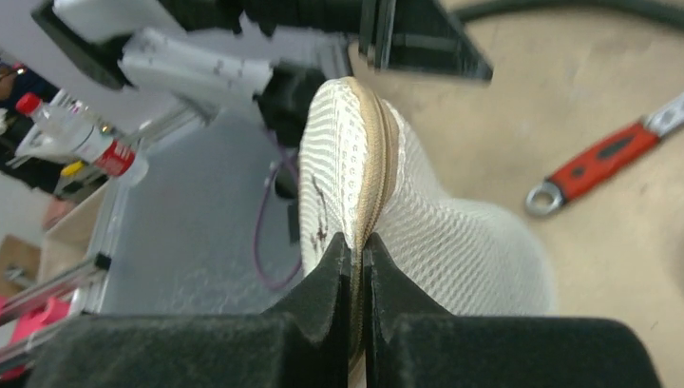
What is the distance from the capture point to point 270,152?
0.673m

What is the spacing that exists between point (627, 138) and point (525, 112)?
0.117m

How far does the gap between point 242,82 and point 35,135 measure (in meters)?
1.048

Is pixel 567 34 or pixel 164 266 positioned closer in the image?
pixel 567 34

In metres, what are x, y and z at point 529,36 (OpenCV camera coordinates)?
(0.245, -0.205, 0.526)

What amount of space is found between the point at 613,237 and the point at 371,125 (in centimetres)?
31.6

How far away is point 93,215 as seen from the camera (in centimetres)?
109.3

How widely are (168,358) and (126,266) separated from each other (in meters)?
0.780

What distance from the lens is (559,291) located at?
13.90 inches

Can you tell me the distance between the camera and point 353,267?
11.1cm

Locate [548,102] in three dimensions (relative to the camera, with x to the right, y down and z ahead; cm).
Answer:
(23.6, -10.5, 45.9)

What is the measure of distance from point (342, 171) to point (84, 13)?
455mm

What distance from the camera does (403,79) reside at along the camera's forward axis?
61.1 centimetres

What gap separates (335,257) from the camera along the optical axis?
0.372 feet

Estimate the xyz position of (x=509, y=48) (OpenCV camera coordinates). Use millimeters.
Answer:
(221, -191, 531)

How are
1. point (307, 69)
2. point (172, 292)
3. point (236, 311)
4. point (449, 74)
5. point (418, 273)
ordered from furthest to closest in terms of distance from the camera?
point (172, 292), point (236, 311), point (307, 69), point (449, 74), point (418, 273)

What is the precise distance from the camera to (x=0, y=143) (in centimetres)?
146.6

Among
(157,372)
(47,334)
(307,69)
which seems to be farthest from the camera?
(47,334)

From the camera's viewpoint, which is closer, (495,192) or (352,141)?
(352,141)

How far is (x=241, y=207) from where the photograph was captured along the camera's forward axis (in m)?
0.636

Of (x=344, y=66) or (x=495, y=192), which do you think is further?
(x=344, y=66)

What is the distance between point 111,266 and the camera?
2.436 feet

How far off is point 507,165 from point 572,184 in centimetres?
7.7
